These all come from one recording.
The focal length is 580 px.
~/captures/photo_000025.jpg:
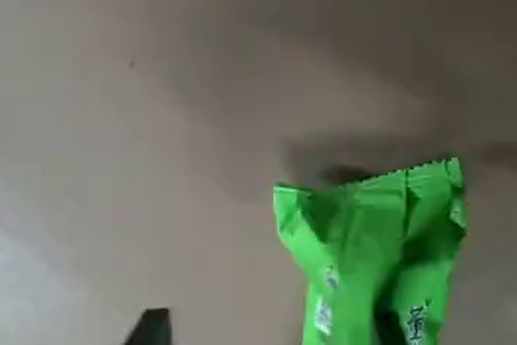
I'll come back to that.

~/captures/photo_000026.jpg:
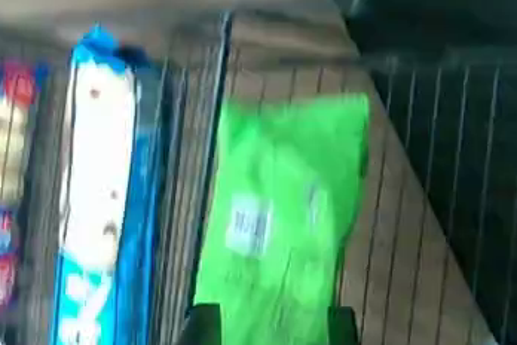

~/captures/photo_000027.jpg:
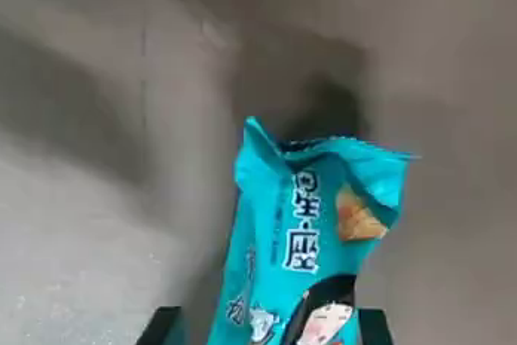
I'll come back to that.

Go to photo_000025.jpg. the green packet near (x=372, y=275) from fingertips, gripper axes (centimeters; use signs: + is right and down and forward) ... [+2.7, -1.5, +0.2]
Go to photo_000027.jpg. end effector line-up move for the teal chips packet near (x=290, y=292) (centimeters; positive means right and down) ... [+0.4, -0.9]
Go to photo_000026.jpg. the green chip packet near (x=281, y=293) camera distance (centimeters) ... 17.8
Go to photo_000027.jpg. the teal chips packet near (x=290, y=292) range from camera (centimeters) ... 16.1
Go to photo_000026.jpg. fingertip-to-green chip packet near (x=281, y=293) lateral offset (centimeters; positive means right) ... +0.1
